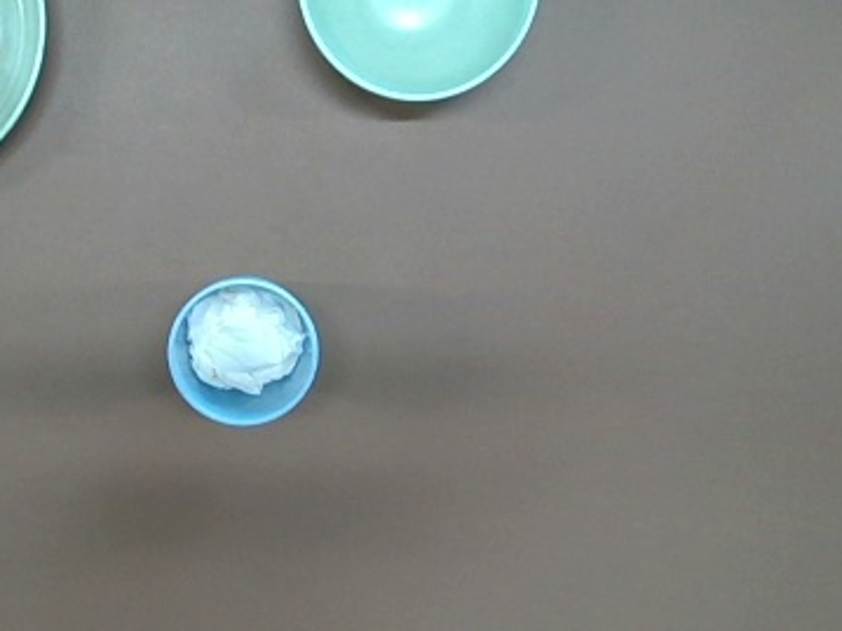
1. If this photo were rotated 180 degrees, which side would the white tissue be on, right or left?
right
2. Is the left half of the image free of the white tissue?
no
